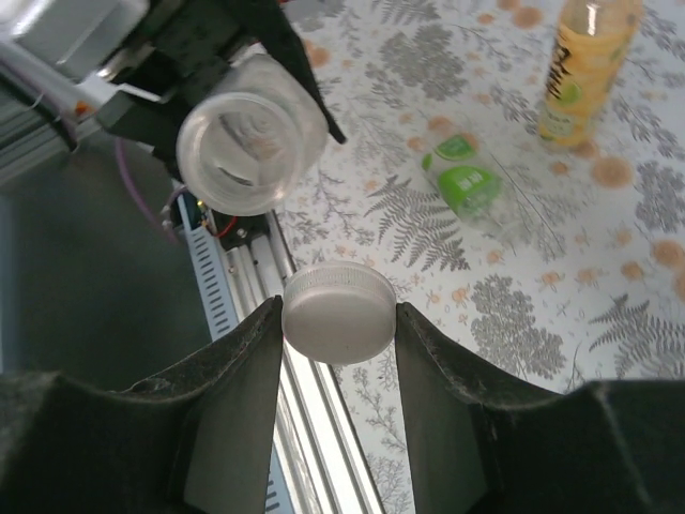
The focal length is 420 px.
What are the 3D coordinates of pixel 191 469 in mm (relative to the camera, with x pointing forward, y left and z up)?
(62, 23, -32)

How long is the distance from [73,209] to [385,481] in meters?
0.638

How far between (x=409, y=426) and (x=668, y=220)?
0.462 metres

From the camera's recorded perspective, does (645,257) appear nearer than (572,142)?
Yes

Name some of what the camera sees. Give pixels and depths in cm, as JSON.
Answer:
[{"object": "white cap", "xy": [339, 313], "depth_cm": 13.6}, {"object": "green bottle", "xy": [471, 186], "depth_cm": 45.2}]

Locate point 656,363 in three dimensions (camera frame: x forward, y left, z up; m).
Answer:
(0.397, -0.297, -0.103)

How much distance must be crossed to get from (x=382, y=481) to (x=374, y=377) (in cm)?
10.3

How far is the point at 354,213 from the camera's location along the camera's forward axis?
0.543m

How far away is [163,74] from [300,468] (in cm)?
40.1

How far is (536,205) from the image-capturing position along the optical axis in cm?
48.2

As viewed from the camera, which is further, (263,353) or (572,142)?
(572,142)

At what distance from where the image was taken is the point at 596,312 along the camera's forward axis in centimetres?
42.6

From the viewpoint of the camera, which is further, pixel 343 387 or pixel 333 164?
pixel 333 164

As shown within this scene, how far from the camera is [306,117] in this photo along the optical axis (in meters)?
0.192

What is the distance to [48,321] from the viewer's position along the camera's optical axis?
62.2 cm

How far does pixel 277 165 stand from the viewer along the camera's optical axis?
0.509 feet

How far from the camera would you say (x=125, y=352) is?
566 millimetres

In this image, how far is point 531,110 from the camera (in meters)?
0.526
